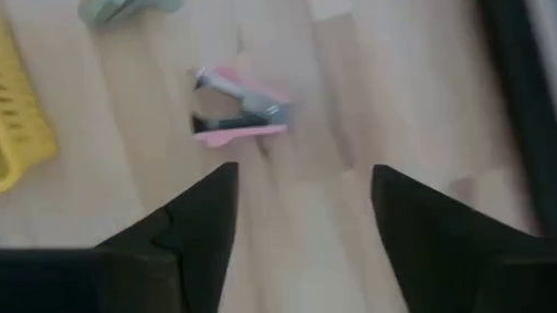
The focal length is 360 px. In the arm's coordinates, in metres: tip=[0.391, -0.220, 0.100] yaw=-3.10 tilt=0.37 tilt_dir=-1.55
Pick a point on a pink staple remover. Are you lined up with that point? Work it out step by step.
Pink staple remover: pixel (268, 112)
Going straight down, the gripper lands at: (288, 149)
Error right in the image ≈ -0.012 m
Error up in the image ≈ 0.022 m
Image right, in the arm's axes = (cos(yaw), sin(yaw)) = (cos(-3.10), sin(-3.10)) = (-0.999, -0.042)
Image up, in the arm's axes = (-sin(yaw), cos(yaw)) = (0.042, -0.999)
Move = error right * image right + error up * image up = -0.012 * (-0.999, -0.042) + 0.022 * (0.042, -0.999) = (0.013, -0.021) m
New position = tip + move = (0.391, -0.220) + (0.013, -0.021) = (0.404, -0.241) m
Length of the move = sqrt(0.013^2 + (-0.021)^2) = 0.025 m
Lined up (within 0.02 m)? 0.025 >= 0.02, so no
